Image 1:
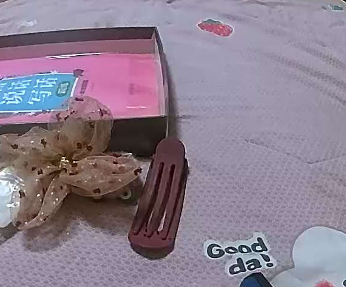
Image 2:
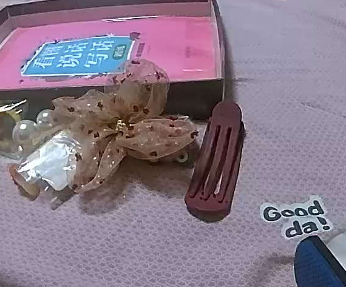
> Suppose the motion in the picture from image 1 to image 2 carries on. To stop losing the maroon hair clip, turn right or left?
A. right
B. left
A
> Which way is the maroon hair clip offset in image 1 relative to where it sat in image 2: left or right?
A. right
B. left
B
